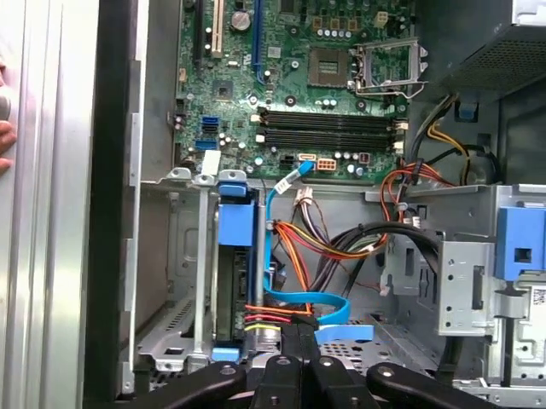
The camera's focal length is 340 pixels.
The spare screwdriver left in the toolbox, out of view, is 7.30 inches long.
Depth estimate for point [252, 55], please. Use centimeters. Roughly is fine.
36 centimetres or so.
What's the z-distance of point [87, 135] from the camera, in centimeters? Roughly is fine.
Looks like 37 centimetres.
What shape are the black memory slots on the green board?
Long, thin and straight
Would you say the drive cage seen at [171, 324] lies more than 10 centimetres from where the camera is? True or false?
True.
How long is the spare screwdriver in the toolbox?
The spare screwdriver is 7.30 inches long.
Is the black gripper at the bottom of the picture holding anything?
No, the gripper doesn't appear to be holding anything.
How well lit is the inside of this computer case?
Fairly bright and evenly lit
is the spot seen at [229, 290] nearer to camera compared to point [182, 216]
True or false?
True.
